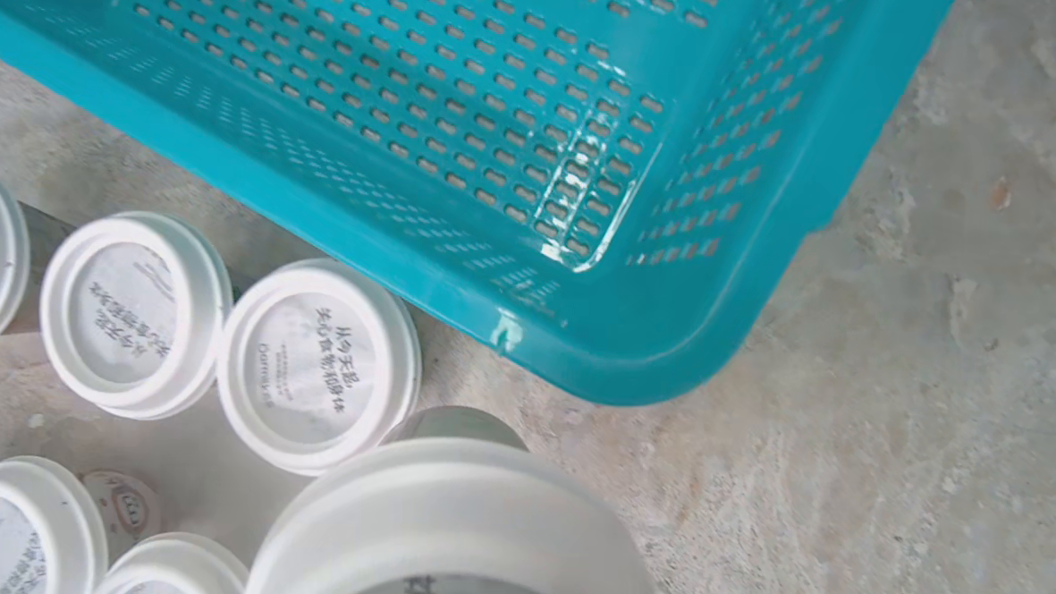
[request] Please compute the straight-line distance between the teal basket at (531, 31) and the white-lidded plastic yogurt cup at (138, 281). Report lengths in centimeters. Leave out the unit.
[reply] 19.2
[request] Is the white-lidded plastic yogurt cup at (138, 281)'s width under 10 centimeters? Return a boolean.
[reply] true
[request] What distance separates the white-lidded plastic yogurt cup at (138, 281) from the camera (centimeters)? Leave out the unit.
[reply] 22.7
